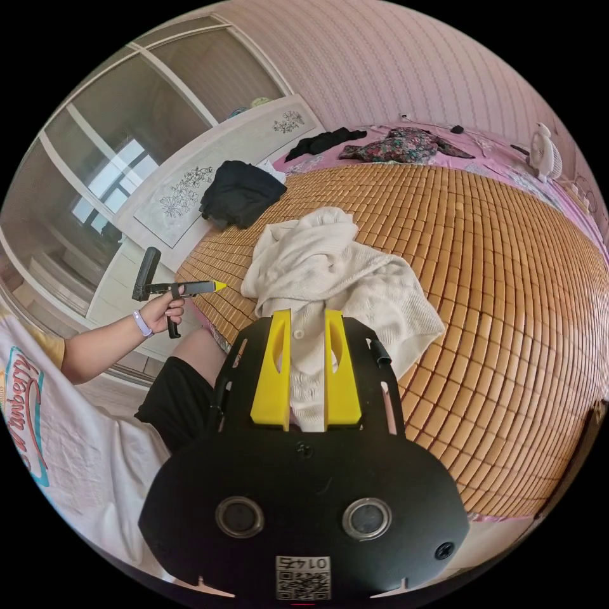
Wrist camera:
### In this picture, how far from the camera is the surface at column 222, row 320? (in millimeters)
about 478 mm

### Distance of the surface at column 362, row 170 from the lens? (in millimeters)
about 585 mm

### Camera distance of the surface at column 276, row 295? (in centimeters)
about 31.1 cm

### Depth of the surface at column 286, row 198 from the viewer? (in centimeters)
about 70.6 cm

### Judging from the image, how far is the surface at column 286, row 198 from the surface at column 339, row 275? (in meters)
about 0.597 m

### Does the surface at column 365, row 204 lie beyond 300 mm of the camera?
yes

